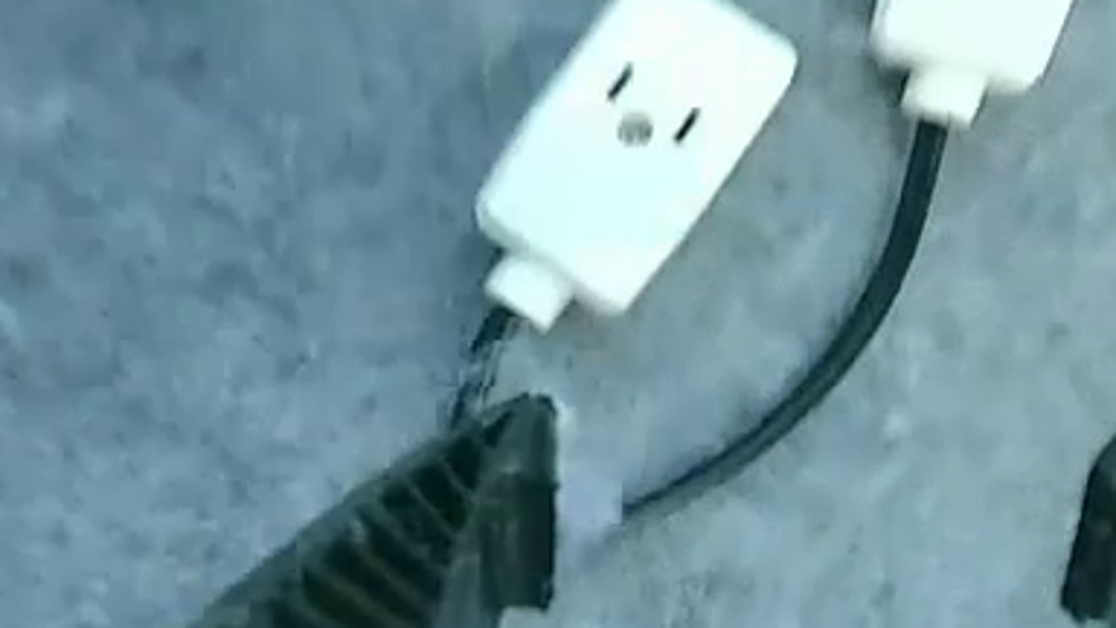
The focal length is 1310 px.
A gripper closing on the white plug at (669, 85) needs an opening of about three centimetres.
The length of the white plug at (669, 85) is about six centimetres.
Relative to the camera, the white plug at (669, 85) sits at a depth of twenty-one centimetres.
